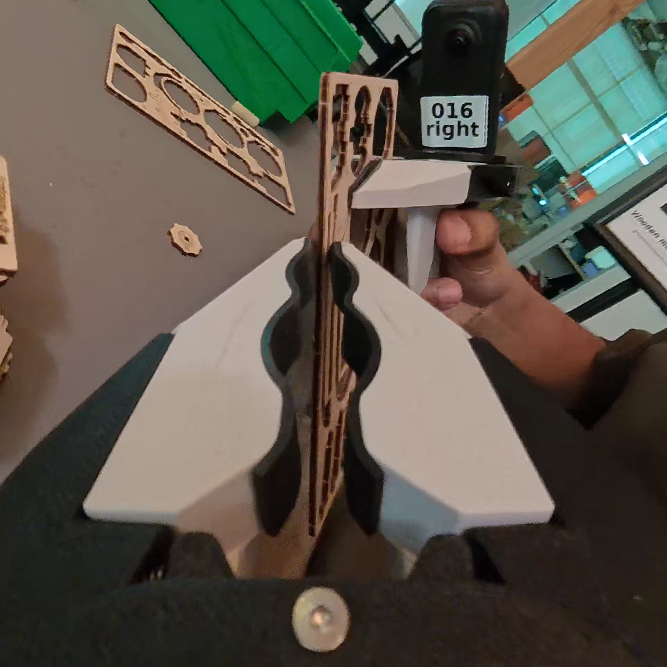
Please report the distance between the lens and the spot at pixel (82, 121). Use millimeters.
249 millimeters
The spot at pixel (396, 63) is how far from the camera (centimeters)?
214.0 centimeters
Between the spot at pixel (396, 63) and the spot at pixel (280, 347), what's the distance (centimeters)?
242.3 centimeters
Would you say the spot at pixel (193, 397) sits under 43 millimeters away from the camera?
No
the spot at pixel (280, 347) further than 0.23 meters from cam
No
